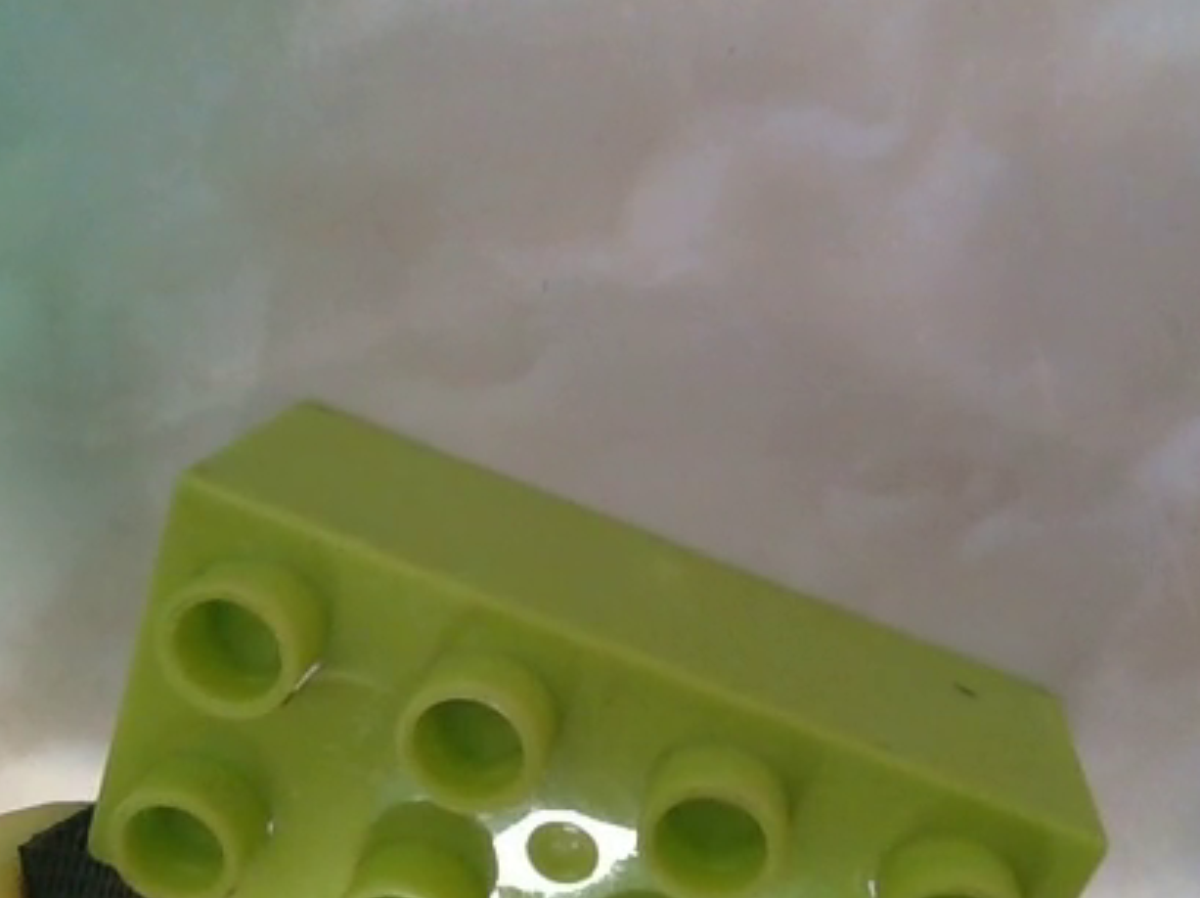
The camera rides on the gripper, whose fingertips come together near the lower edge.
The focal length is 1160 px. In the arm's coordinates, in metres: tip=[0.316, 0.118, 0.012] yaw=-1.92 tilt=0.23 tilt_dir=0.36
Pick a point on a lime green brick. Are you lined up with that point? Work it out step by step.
Lime green brick: at (617, 735)
Going straight down, the gripper lands at: (683, 859)
Gap right in the image ≈ -0.002 m
Gap up in the image ≈ 0.021 m
Image right, in the arm's axes = (cos(yaw), sin(yaw)) = (cos(-1.92), sin(-1.92)) = (-0.342, -0.940)
Image up, in the arm's axes = (-sin(yaw), cos(yaw)) = (0.940, -0.342)
Move = gap right × image right + gap up × image up = -0.002 × (-0.342, -0.940) + 0.021 × (0.940, -0.342) = (0.020, -0.005) m
Target = tip + move = (0.316, 0.118) + (0.020, -0.005) = (0.336, 0.113) m
Length of the move = √(0.020² + (-0.005)²) = 0.021 m
Lined up (within 0.02 m)? 0.021 ≥ 0.02, so no
